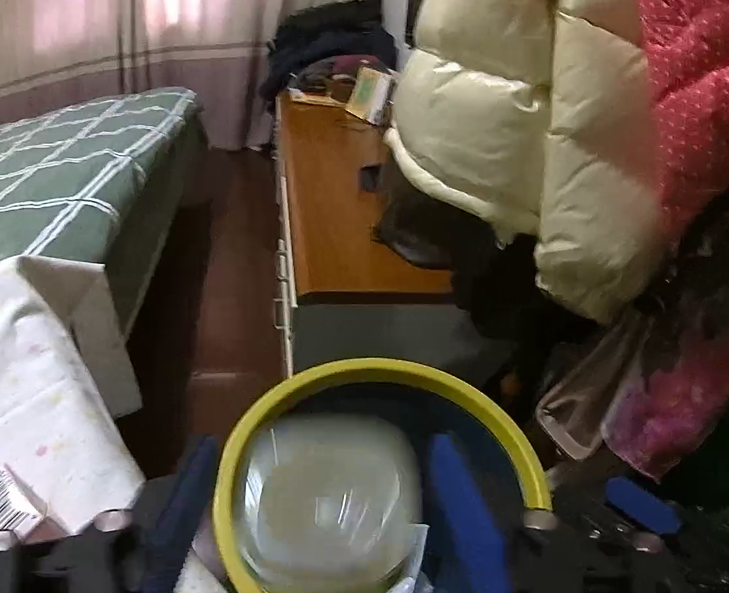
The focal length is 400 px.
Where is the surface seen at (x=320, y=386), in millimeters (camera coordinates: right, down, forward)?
(-34, 69, 304)

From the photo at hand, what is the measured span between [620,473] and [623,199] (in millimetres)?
303

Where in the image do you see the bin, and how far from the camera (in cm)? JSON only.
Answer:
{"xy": [495, 408], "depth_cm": 30.5}

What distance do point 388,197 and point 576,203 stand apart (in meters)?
0.46

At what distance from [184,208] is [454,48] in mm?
2034

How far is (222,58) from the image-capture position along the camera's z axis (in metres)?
2.19

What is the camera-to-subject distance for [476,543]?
75 millimetres

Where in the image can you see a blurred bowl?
(331,507)

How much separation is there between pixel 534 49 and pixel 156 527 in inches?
12.97

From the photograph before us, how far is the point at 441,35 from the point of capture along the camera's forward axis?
283 mm

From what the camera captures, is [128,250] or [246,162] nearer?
[128,250]

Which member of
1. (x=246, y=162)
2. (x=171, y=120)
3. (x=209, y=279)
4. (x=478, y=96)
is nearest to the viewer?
(x=478, y=96)

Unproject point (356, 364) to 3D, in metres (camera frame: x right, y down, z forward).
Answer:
(-0.006, 0.053, 0.317)

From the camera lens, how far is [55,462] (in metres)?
0.16

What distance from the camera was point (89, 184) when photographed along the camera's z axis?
2.620ft

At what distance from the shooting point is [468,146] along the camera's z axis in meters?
0.30

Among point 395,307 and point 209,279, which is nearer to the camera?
point 395,307

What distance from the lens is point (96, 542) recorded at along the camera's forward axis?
0.06 meters

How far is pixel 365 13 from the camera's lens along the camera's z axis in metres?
2.02
